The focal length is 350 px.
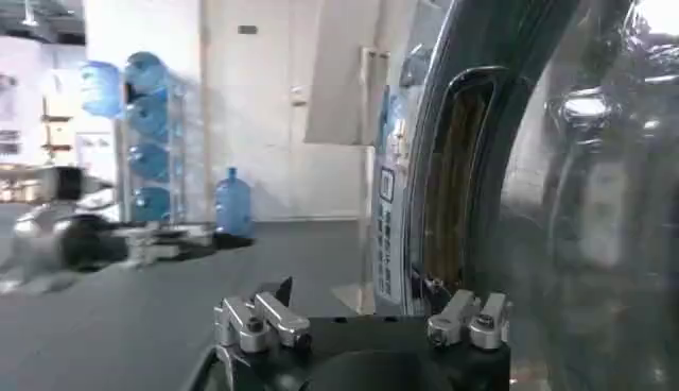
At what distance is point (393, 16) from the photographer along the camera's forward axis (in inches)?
52.62

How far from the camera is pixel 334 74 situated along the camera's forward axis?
1.357 m

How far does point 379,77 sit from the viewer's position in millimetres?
1412

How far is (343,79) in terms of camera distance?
4.503ft

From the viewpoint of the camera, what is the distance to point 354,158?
3557mm
